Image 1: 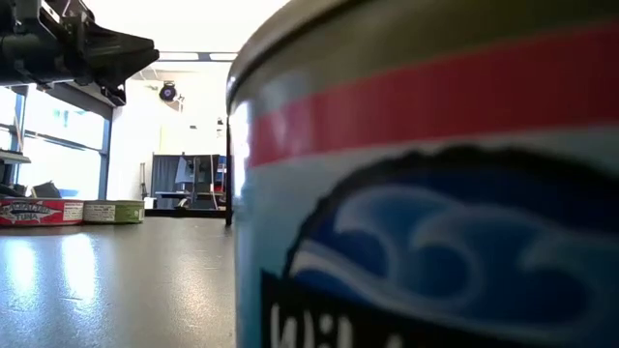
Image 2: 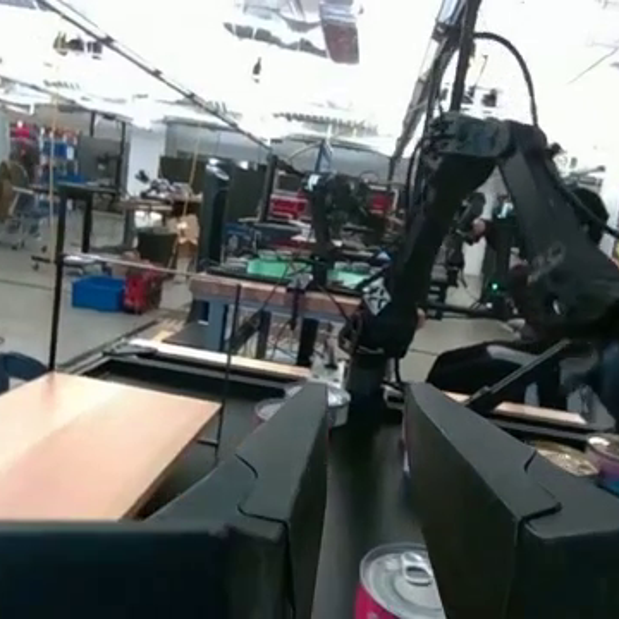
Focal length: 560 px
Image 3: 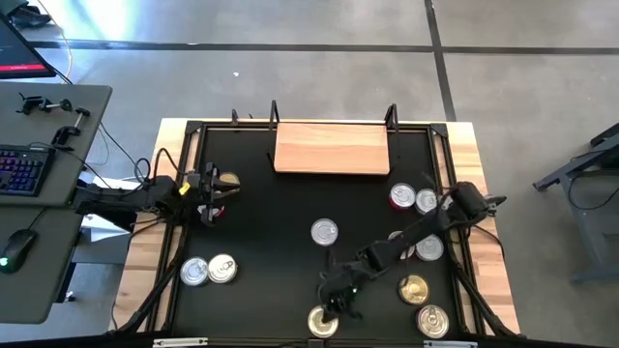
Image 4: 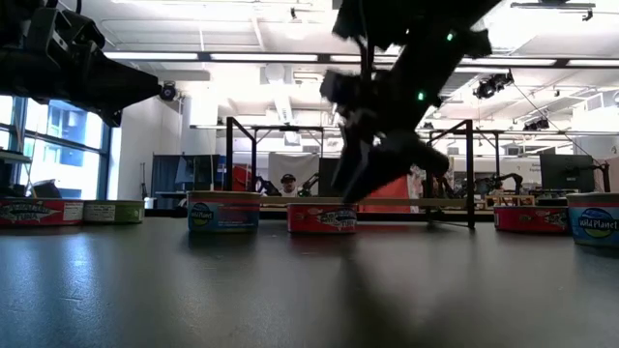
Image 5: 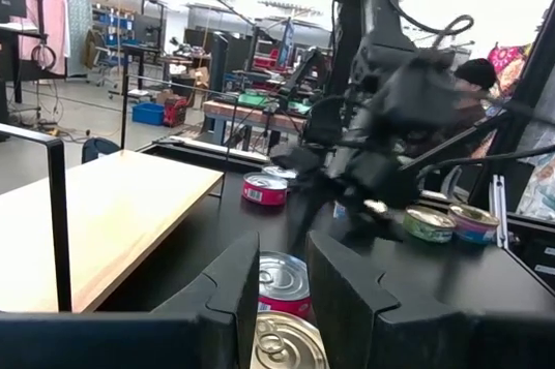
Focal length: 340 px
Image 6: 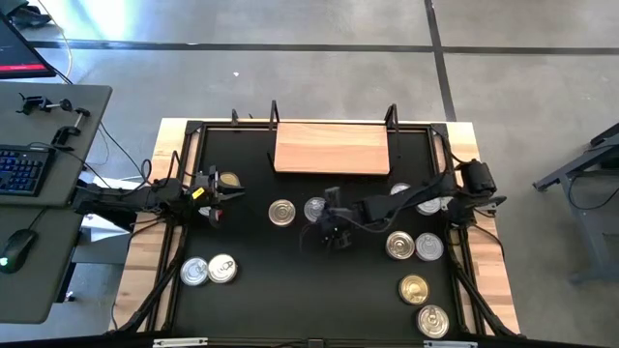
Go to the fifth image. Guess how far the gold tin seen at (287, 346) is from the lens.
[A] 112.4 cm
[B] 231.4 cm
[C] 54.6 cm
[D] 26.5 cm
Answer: D
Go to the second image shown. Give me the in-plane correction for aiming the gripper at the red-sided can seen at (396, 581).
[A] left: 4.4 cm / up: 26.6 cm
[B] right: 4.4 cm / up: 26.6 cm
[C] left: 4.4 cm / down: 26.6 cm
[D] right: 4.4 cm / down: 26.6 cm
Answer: D
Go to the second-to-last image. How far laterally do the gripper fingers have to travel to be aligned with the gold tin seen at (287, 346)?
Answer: Right: 1.5 cm.
